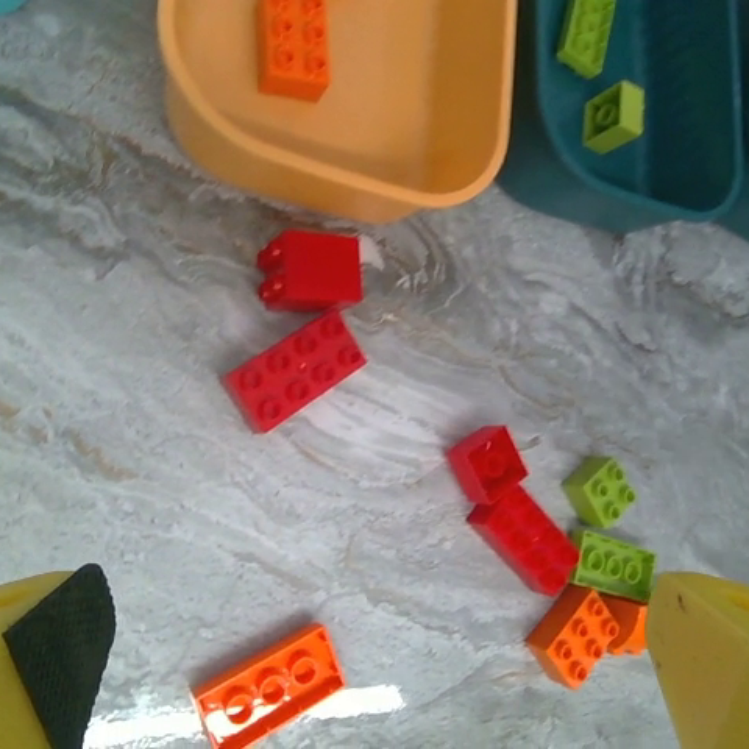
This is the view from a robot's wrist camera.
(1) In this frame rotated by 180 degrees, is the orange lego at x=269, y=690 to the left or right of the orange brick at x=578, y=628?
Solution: right
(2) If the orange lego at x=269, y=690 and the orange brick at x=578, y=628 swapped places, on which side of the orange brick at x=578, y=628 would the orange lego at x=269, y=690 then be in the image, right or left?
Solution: right
